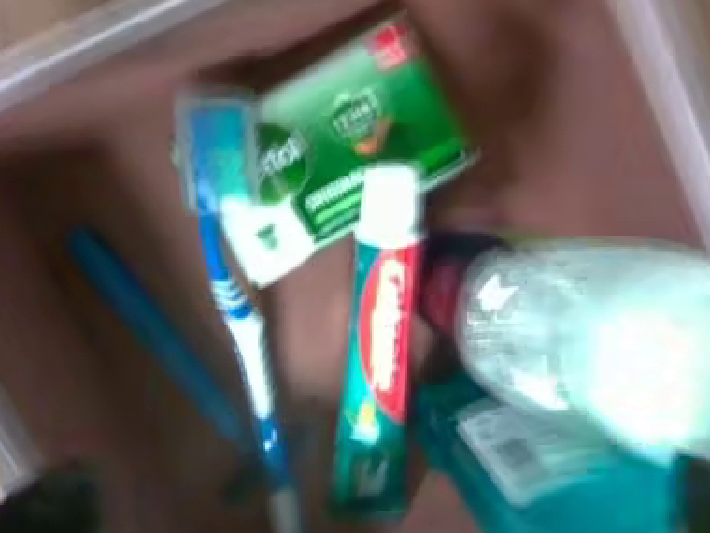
What is the fingertip distance to the blue toothbrush located at x=238, y=311? I need it in cm.
about 12.1 cm

how far the red-and-green toothpaste tube located at x=378, y=348 from gripper fingers
I need it in cm.
about 11.5 cm

What two moves in the plane normal to the approach direction would put the TCP in line with the green-and-white carton located at x=339, y=150? I need it in cm.
1.2 cm left / 2.3 cm up

